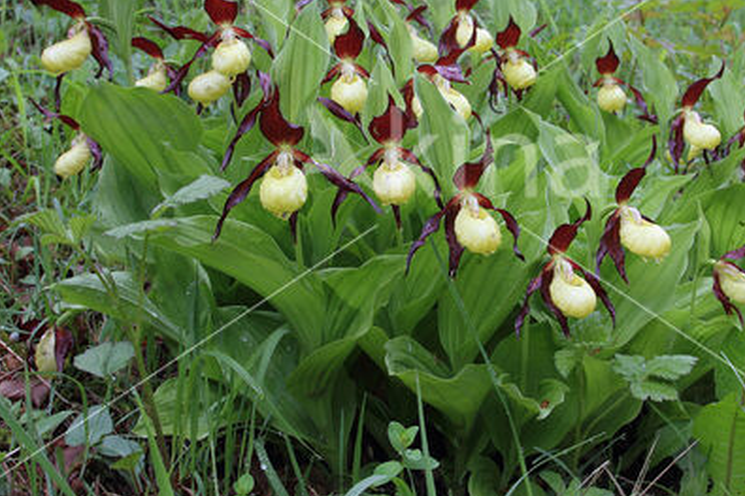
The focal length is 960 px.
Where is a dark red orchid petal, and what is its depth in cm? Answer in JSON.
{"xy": [244, 189], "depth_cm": 52.0}
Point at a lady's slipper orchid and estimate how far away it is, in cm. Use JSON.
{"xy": [281, 166], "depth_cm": 52.4}
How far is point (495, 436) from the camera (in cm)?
60.2
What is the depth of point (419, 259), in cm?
57.4
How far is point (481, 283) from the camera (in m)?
0.576
